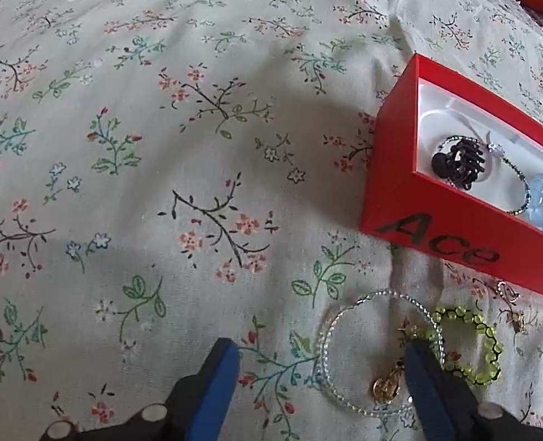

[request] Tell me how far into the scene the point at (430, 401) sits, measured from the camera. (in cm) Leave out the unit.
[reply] 7.7
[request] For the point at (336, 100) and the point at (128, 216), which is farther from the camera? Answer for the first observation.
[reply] point at (336, 100)
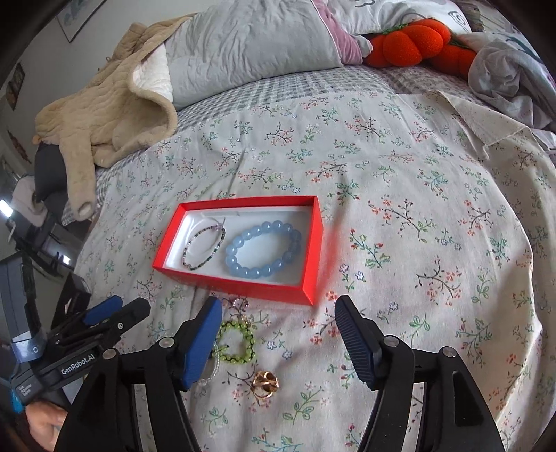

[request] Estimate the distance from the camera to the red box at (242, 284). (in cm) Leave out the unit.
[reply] 18.6
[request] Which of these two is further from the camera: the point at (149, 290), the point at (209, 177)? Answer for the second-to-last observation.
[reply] point at (209, 177)
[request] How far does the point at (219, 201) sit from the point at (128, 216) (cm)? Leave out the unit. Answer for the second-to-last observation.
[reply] 4.6
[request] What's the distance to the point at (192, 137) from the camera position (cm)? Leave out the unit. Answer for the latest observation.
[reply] 42.7
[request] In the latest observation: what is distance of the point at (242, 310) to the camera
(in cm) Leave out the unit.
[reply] 21.8
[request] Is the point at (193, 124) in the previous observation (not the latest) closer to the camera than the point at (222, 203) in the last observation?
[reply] yes
